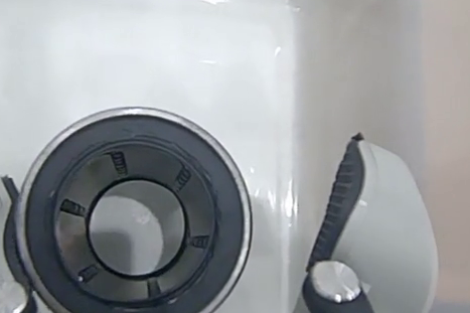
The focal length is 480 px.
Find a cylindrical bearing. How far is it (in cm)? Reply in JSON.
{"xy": [132, 210], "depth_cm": 17.5}
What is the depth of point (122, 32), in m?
0.18
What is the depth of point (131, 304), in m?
0.10
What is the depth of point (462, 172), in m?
0.10
